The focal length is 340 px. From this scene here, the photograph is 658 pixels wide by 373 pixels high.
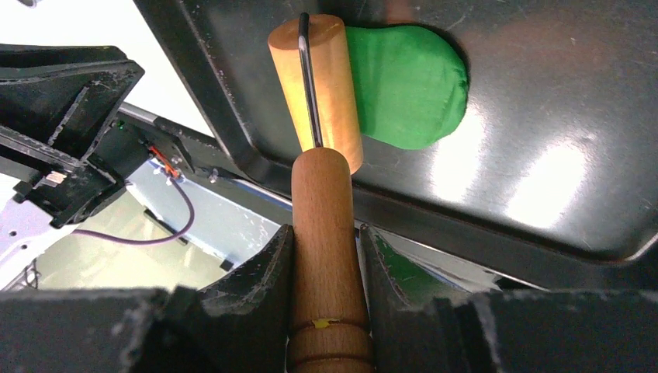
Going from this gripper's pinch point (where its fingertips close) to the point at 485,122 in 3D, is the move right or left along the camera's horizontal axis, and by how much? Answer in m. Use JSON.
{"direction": "right", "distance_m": 0.084}

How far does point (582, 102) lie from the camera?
147 mm

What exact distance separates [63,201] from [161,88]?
0.628ft

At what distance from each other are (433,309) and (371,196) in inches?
9.64

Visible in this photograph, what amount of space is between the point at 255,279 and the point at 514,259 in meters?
0.217

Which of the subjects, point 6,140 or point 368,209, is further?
point 368,209

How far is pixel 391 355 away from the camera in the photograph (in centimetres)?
8.0

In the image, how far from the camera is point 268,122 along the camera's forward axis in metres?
0.289

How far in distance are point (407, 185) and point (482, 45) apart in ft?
0.410

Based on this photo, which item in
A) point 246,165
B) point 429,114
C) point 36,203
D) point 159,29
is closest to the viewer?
point 429,114

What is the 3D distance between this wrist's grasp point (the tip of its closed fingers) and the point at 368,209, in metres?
0.148

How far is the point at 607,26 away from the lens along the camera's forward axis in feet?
0.400

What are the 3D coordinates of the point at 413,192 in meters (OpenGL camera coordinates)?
(0.063, -0.004, -0.261)

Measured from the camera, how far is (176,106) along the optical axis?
1.164 ft

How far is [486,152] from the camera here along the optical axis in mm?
195

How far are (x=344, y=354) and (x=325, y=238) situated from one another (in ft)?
0.129

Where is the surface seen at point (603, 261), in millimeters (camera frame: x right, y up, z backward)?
(174, -48, -212)

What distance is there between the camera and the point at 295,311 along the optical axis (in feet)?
0.349

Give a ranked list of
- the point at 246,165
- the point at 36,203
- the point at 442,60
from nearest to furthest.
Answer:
the point at 442,60
the point at 246,165
the point at 36,203

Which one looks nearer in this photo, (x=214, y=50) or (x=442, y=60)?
(x=442, y=60)

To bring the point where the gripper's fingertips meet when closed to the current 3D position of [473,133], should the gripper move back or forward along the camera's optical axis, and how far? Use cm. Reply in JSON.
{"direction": "forward", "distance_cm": 4.0}

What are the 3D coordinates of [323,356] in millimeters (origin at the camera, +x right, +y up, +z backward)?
(-2, -48, -94)

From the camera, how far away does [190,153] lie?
43.3cm

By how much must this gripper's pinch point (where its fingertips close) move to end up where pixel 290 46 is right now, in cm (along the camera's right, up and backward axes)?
(-1.8, 8.3, -0.5)

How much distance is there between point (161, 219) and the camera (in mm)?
888

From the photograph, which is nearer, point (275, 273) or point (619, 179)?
point (275, 273)

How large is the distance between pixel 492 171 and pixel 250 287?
17.5cm
